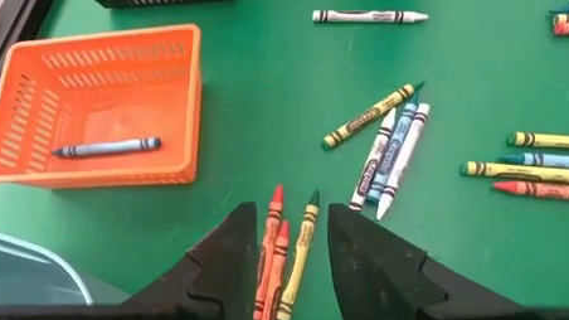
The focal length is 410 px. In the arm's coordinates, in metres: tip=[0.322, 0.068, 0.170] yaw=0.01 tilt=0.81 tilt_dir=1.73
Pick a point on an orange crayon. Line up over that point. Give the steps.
Orange crayon: at (282, 241)
Spot straight below the gripper: (316, 295)
Gap right in the picture ≈ -0.021 m
Gap up in the picture ≈ 0.033 m
Picture right, in the arm's axes = (cos(yaw), sin(yaw)) = (cos(0.01), sin(0.01)) = (1.000, 0.010)
Picture up, in the arm's axes = (-sin(yaw), cos(yaw)) = (-0.010, 1.000)
Move = gap right × picture right + gap up × picture up = -0.021 × (1.000, 0.010) + 0.033 × (-0.010, 1.000) = (-0.021, 0.033) m
Target = tip + move = (0.322, 0.068) + (-0.021, 0.033) = (0.301, 0.101) m
Length of the move = √((-0.021)² + 0.033²) = 0.039 m
Lined up before moving (within 0.02 m)? 0.039 ≥ 0.02, so no
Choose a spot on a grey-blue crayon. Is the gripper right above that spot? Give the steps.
Grey-blue crayon: at (134, 145)
Spot straight below the gripper: (316, 295)
Gap right in the picture ≈ -0.133 m
Gap up in the picture ≈ 0.110 m
Picture right, in the arm's axes = (cos(yaw), sin(yaw)) = (cos(0.01), sin(0.01)) = (1.000, 0.010)
Picture up, in the arm's axes = (-sin(yaw), cos(yaw)) = (-0.010, 1.000)
Move = gap right × picture right + gap up × picture up = -0.133 × (1.000, 0.010) + 0.110 × (-0.010, 1.000) = (-0.134, 0.109) m
Target = tip + move = (0.322, 0.068) + (-0.134, 0.109) = (0.188, 0.177) m
Length of the move = √((-0.134)² + 0.109²) = 0.173 m
Lined up (within 0.02 m)? 0.173 ≥ 0.02, so no
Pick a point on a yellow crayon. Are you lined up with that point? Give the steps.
Yellow crayon: at (520, 139)
Spot straight below the gripper: (316, 295)
Gap right in the picture ≈ 0.145 m
Gap up in the picture ≈ 0.096 m
Picture right, in the arm's axes = (cos(yaw), sin(yaw)) = (cos(0.01), sin(0.01)) = (1.000, 0.010)
Picture up, in the arm's axes = (-sin(yaw), cos(yaw)) = (-0.010, 1.000)
Move = gap right × picture right + gap up × picture up = 0.145 × (1.000, 0.010) + 0.096 × (-0.010, 1.000) = (0.144, 0.097) m
Target = tip + move = (0.322, 0.068) + (0.144, 0.097) = (0.466, 0.165) m
Length of the move = √(0.144² + 0.097²) = 0.174 m
Lined up (within 0.02 m)? 0.174 ≥ 0.02, so no
